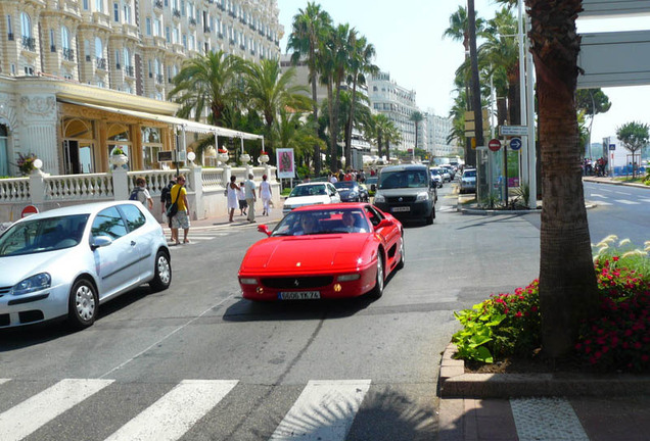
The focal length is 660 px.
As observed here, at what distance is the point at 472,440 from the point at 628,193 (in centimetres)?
3388

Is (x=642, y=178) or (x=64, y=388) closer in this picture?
(x=64, y=388)

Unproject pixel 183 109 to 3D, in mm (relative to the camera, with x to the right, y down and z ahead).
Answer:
(-9543, -7476, 44688)

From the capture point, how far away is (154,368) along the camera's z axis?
6520 millimetres

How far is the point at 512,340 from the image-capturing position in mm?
5750

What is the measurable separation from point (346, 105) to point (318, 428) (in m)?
75.1

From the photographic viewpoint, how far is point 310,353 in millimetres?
6727

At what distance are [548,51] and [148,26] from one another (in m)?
52.5

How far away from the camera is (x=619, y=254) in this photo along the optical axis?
7.67 meters

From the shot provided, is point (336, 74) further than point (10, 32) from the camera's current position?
Yes

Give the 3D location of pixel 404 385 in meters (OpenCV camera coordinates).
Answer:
(0.67, 1.40, 5.61)

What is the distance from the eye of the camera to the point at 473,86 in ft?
103

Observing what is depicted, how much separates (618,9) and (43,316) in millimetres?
13460

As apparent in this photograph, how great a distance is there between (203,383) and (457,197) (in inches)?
1396

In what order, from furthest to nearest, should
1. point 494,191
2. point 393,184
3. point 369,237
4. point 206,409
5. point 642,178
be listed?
1. point 642,178
2. point 494,191
3. point 393,184
4. point 369,237
5. point 206,409

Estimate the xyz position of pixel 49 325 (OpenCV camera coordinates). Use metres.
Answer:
(-3.55, 1.35, 8.54)

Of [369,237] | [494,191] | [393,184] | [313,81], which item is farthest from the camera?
[313,81]

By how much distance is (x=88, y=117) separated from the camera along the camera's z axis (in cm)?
3431

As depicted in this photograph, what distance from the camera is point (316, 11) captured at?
5741 cm

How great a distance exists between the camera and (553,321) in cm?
539

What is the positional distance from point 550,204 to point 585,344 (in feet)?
3.78

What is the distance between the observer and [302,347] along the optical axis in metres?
6.96

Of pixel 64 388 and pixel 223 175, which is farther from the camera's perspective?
pixel 223 175
